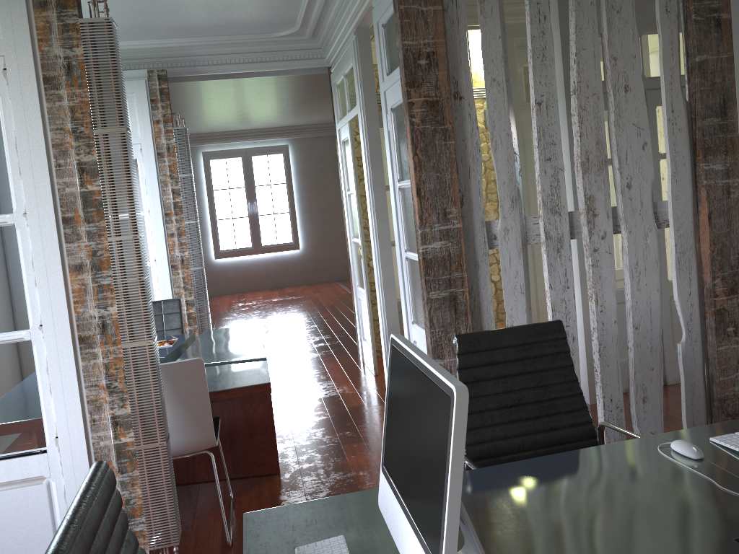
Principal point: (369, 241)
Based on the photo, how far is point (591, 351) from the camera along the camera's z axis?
14.1 ft

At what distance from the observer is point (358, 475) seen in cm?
358

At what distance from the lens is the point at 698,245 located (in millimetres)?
2818

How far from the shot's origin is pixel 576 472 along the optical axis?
69.2 inches

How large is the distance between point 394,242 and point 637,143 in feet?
8.03

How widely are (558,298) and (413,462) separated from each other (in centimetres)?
160

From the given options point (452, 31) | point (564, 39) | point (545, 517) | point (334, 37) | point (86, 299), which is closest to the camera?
point (545, 517)

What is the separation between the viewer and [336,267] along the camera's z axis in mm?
12356

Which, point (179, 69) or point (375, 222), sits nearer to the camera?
point (375, 222)

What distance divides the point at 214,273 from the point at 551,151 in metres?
10.0

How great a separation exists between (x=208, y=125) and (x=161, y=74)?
17.7ft

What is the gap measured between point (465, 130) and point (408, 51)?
0.39m

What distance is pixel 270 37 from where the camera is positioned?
17.8ft

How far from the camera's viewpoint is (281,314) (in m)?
9.17

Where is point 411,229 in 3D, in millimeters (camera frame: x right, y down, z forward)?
(249, -68, 3772)

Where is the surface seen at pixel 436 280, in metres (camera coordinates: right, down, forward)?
(0.26, 0.16, 2.53)

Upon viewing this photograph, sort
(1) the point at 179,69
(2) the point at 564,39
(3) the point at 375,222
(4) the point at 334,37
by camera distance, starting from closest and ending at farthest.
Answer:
(2) the point at 564,39 < (3) the point at 375,222 < (4) the point at 334,37 < (1) the point at 179,69

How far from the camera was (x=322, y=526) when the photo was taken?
5.27 feet

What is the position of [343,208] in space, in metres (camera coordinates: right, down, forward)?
(-0.25, -0.32, 6.24)

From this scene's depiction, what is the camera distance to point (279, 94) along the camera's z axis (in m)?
8.43

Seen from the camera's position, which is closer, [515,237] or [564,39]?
[515,237]

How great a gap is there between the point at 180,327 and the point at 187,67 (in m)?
2.31

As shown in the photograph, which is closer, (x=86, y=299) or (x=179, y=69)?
(x=86, y=299)
